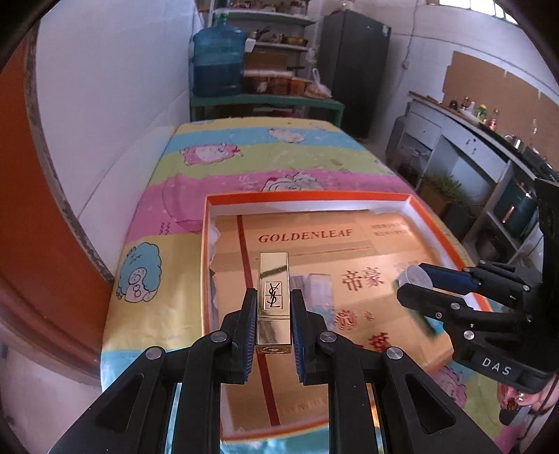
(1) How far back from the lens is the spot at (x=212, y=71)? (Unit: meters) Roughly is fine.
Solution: 0.77
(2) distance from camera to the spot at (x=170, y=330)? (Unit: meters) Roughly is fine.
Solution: 0.15
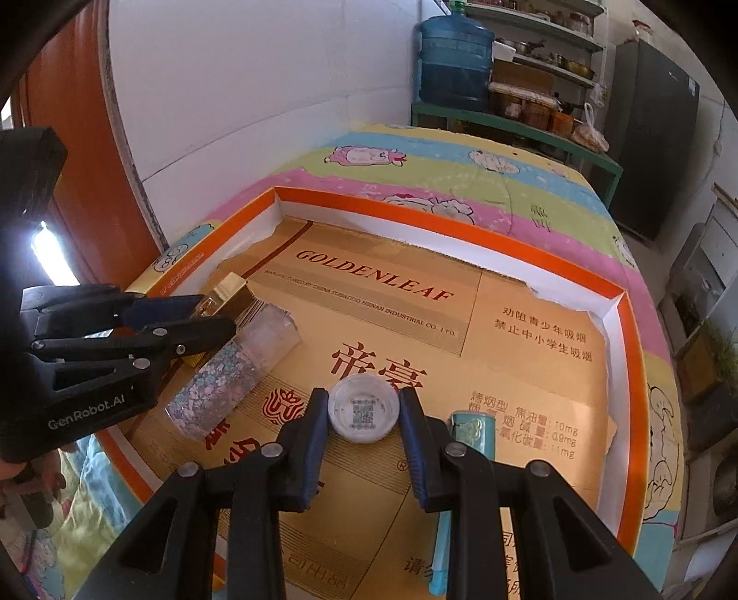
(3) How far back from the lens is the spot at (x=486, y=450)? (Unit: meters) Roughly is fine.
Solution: 0.10
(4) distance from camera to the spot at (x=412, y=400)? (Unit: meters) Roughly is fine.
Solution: 0.11
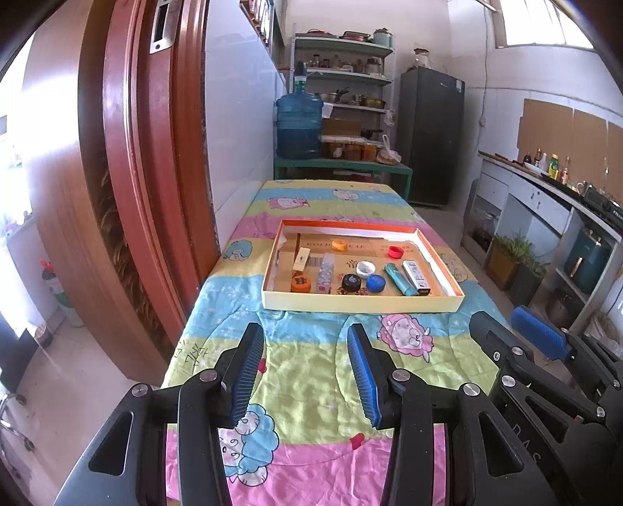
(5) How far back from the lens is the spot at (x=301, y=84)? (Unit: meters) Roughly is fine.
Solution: 1.03
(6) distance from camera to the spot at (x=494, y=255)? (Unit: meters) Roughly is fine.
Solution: 1.19
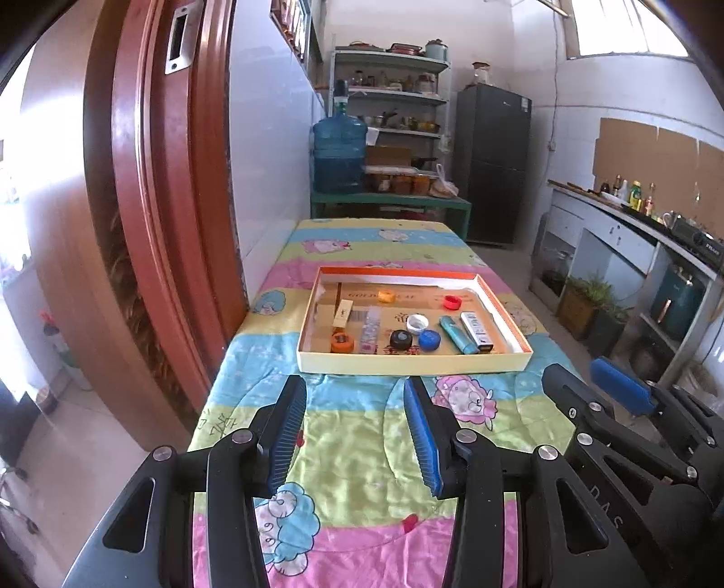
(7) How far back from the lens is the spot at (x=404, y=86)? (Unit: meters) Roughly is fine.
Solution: 1.94
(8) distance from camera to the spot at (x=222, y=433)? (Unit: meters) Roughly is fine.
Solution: 0.24
